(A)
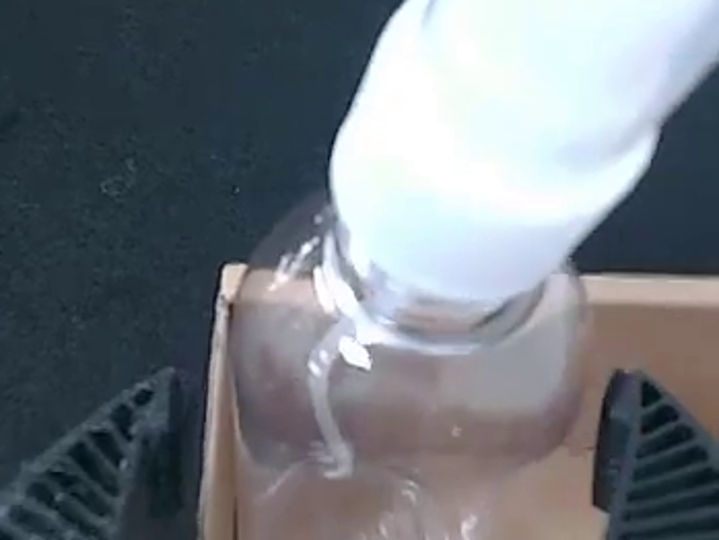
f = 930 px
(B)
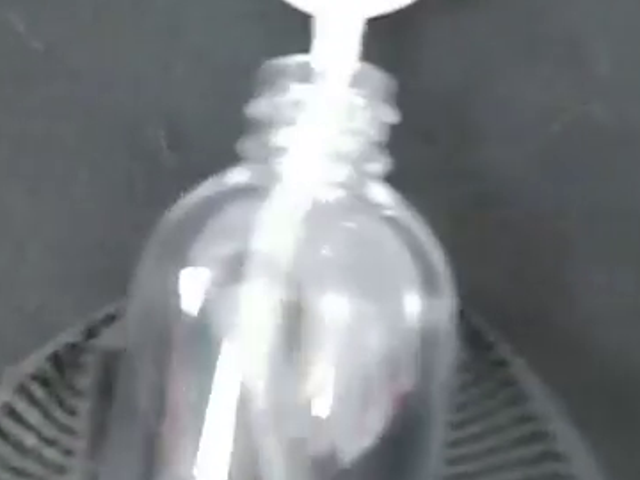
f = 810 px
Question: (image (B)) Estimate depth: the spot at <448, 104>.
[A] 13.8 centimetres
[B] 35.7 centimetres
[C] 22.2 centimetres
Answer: [A]

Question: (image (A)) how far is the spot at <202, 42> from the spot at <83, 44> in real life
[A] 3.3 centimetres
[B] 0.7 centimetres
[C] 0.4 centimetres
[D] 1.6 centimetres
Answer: [A]

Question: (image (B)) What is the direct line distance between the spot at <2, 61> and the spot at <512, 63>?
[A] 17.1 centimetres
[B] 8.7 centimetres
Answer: [B]

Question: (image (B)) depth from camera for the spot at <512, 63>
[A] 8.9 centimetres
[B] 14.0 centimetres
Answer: [B]

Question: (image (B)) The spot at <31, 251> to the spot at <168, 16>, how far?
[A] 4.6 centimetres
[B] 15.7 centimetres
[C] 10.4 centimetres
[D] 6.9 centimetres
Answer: [A]

